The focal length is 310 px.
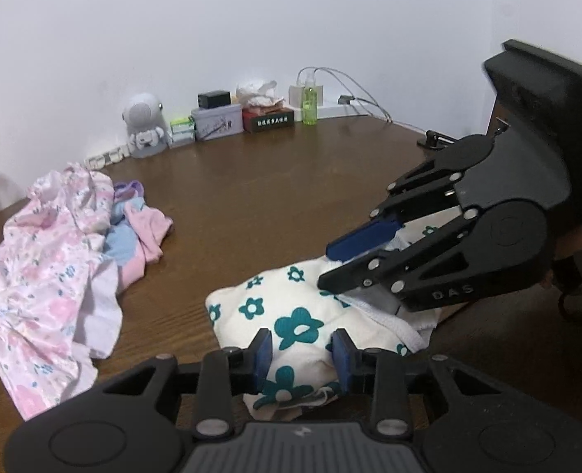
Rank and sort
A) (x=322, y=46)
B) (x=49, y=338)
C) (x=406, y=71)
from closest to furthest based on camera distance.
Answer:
(x=49, y=338)
(x=322, y=46)
(x=406, y=71)

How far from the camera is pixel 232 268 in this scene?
26.2 cm

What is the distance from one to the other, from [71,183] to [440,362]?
14.26 inches

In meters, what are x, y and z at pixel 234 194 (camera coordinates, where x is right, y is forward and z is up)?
(-0.072, 0.378, 0.054)

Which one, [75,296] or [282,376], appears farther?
[75,296]

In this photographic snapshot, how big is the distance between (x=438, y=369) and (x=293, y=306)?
0.094 metres

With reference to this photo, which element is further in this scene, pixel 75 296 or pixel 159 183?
pixel 159 183

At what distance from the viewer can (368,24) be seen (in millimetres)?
653

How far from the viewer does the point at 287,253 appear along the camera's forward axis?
27.6 centimetres

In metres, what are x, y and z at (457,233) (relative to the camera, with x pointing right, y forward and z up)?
(0.085, 0.138, 0.003)

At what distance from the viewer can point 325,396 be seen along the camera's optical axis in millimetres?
135

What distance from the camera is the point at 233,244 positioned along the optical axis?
291mm

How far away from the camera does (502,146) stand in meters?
0.141

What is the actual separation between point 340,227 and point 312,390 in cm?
20.1

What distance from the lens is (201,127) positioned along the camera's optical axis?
0.581 meters

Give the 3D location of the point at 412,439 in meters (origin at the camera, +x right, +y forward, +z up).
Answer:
(0.026, 0.050, -0.043)

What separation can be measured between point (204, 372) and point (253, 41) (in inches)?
27.56

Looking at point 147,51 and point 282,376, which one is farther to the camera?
point 147,51

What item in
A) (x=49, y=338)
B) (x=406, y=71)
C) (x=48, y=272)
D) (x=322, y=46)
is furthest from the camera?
(x=406, y=71)

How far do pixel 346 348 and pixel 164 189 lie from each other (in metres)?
0.376

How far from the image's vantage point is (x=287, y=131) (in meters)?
0.616

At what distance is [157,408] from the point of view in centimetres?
6.2

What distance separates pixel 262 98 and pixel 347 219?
42.4 centimetres
